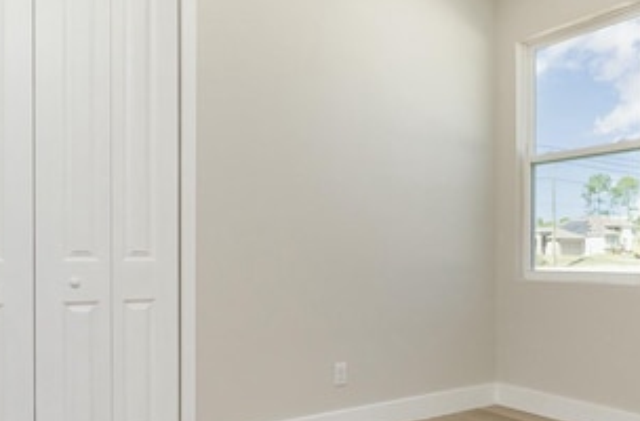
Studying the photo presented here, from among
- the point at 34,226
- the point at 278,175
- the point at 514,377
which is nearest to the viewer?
the point at 34,226

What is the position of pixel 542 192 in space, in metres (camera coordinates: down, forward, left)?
(-0.10, 3.79, -1.39)

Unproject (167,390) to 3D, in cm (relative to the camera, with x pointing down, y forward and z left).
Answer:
(81, 281, 67)

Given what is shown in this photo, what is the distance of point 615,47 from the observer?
11.2 ft

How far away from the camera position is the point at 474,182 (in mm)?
3898

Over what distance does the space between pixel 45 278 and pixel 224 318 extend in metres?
0.77

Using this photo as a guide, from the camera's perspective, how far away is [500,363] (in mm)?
3881

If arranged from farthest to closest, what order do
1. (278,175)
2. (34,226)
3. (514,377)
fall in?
(514,377) → (278,175) → (34,226)

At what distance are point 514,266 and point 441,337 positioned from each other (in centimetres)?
67

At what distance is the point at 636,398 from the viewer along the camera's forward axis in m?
3.03

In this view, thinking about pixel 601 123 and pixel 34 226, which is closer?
pixel 34 226

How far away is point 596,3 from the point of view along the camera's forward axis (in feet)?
11.2

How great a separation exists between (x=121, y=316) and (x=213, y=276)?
438mm

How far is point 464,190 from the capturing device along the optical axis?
3845 millimetres

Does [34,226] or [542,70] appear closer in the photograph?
[34,226]

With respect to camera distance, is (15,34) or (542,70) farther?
(542,70)

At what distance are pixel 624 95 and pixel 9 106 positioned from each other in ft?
9.69

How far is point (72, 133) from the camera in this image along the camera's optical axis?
2.71 m

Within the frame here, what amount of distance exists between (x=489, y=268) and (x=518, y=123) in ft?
3.06

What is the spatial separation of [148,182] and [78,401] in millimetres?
970

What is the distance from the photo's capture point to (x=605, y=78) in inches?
136

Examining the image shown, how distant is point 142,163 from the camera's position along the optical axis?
2.84 m

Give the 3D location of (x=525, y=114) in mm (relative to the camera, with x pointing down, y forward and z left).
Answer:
(-593, 3904, -1306)
